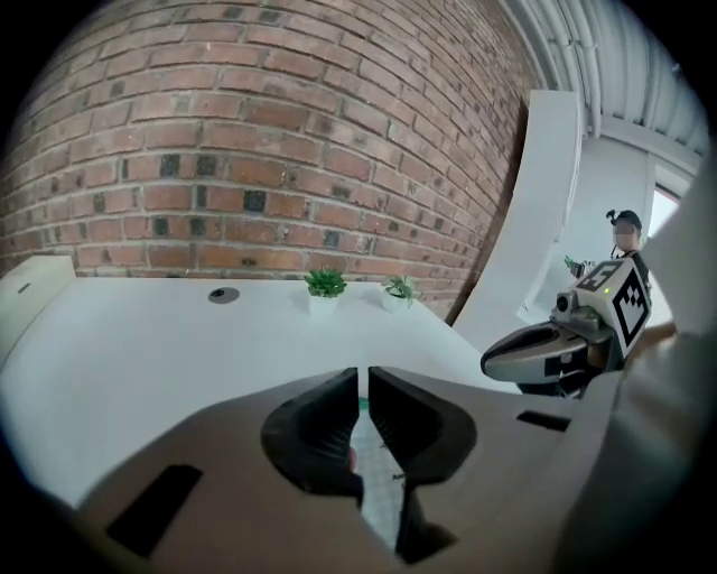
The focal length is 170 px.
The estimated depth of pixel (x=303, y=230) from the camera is 36 cm.
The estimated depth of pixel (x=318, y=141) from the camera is 28 cm.
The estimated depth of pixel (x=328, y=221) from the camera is 38 cm.
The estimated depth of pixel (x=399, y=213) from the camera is 45 cm.
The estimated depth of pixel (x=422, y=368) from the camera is 25 cm.
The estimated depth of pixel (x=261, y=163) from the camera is 25 cm.
